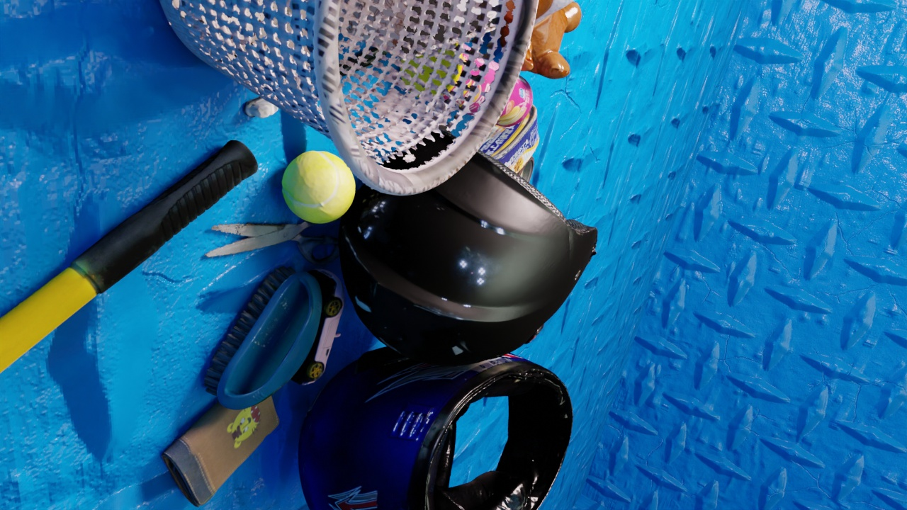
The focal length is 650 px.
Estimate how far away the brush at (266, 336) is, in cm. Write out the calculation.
Edges: (313, 276), (227, 408)
Actual span across the view: about 14.7 cm
Span in the image = sqrt((313 - 227)^2 + (408 - 276)^2) = 158 px
Depth = focal length * actual span / span in the image = 650 * 14.7 / 158 = 60.5 cm
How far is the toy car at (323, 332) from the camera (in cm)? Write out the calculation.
Edges: (328, 271), (310, 383)
Actual span across the view: about 11.7 cm
Span in the image = sqrt((328 - 310)^2 + (383 - 271)^2) = 113 px
Depth = focal length * actual span / span in the image = 650 * 11.7 / 113 = 67.3 cm
